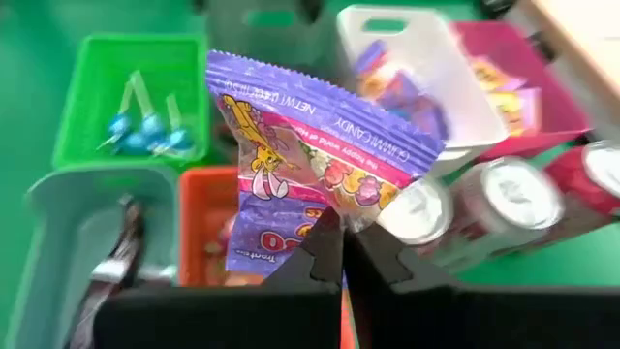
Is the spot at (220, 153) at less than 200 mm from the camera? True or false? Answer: false
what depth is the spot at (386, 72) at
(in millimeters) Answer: The spot at (386, 72) sits about 393 mm away.
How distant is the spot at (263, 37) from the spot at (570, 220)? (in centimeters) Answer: It comes to 35.9 cm.
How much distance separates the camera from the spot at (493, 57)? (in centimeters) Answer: Around 44.9 cm.
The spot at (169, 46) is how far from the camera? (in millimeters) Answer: Roughly 328 mm.
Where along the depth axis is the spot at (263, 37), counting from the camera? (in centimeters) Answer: I'd estimate 37.7 cm.
